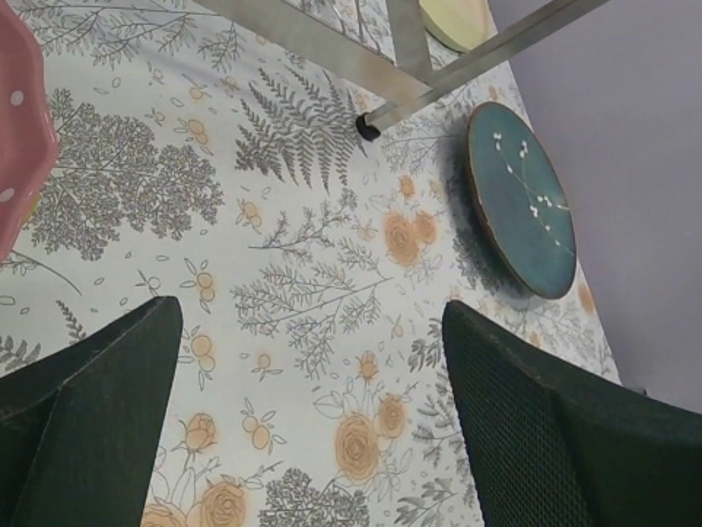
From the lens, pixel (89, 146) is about two hundred eighty-three millimetres away.
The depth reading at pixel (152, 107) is three hundred nineteen millimetres.
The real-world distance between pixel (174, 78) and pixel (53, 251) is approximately one hundred thirty-eight millimetres.
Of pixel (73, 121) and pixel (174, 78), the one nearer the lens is pixel (73, 121).
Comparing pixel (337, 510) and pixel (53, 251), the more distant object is pixel (337, 510).
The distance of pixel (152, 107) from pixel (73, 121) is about fifty-one millimetres.
